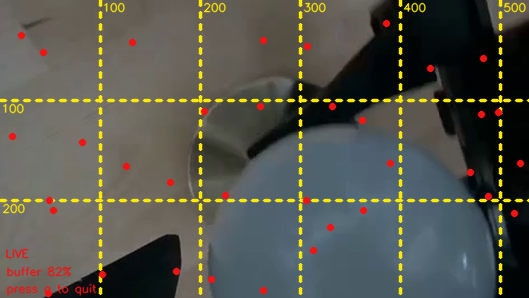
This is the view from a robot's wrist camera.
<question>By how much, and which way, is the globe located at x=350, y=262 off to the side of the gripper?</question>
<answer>Right: 0.6cm.</answer>
